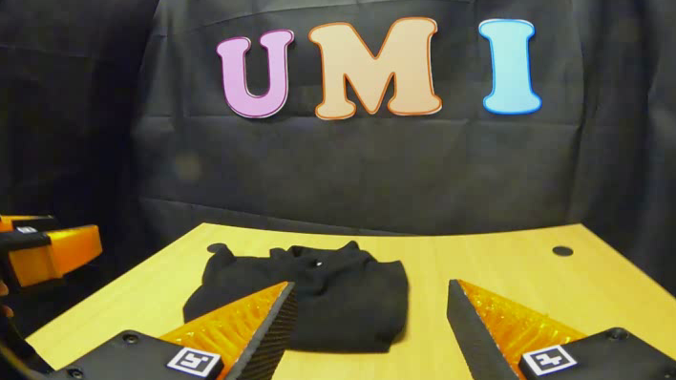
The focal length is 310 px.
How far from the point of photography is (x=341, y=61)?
77.1 centimetres

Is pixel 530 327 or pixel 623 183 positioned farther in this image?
pixel 623 183

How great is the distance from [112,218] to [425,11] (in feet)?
4.533

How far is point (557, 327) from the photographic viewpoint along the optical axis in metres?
0.083

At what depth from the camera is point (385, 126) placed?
77.7 cm

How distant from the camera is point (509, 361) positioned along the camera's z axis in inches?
2.85

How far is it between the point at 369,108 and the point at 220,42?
559mm

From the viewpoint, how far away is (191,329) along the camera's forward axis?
96mm

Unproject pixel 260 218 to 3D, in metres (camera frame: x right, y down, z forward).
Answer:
(-0.235, 0.096, 0.931)

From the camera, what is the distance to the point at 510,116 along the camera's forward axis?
69.4 centimetres

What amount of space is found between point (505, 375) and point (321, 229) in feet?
2.702

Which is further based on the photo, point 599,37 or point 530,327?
point 599,37

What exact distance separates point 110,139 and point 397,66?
110.5cm

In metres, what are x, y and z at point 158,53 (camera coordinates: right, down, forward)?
(-0.696, -0.559, 0.943)

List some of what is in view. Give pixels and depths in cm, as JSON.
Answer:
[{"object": "table", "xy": [527, 276], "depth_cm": 51.1}]

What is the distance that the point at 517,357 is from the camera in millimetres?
73

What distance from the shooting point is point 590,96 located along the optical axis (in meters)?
0.616
